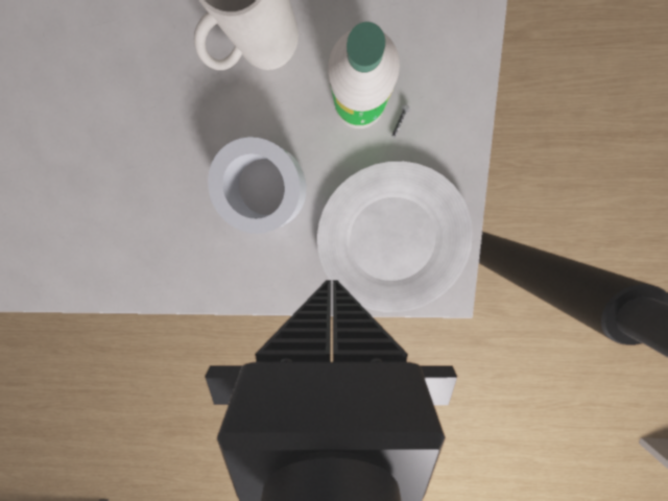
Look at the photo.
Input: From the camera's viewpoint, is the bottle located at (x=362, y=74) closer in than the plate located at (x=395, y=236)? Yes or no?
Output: Yes.
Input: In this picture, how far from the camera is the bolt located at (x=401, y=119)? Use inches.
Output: ~13.1 in.
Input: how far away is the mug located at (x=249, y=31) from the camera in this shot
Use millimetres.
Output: ~255 mm.
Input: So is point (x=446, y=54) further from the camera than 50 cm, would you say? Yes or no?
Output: No.
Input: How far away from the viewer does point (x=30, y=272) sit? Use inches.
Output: ~16.5 in.
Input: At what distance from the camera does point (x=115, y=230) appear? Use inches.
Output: ~15.5 in.
